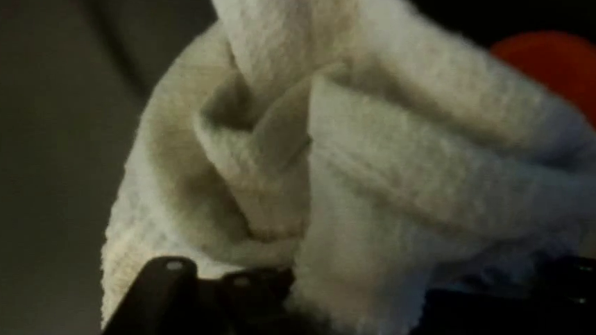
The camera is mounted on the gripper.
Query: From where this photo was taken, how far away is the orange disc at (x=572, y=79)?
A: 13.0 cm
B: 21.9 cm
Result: A
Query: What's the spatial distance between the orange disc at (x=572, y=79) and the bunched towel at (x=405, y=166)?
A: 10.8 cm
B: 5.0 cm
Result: B
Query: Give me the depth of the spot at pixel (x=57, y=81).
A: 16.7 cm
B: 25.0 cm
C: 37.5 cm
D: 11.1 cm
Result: A
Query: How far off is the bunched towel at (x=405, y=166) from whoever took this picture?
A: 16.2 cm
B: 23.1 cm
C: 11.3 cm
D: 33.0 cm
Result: C
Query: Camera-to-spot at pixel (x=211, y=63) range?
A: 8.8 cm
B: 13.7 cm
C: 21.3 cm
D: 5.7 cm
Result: B
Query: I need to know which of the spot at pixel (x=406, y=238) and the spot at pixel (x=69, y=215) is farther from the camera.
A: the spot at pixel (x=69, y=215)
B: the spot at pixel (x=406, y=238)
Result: A
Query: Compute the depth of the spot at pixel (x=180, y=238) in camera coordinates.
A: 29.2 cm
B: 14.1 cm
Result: B
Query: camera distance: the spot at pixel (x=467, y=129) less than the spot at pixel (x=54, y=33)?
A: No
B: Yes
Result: B
